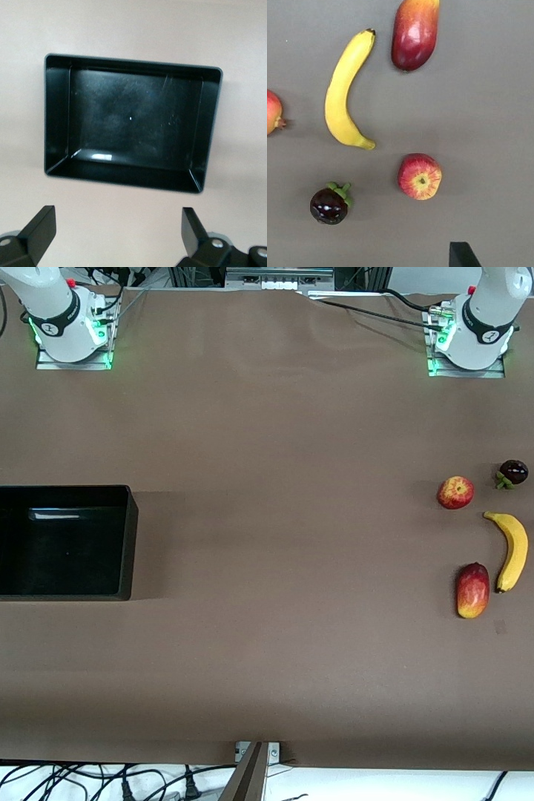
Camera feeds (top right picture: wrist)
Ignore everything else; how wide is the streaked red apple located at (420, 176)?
6.3 centimetres
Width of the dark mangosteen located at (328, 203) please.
6.5 centimetres
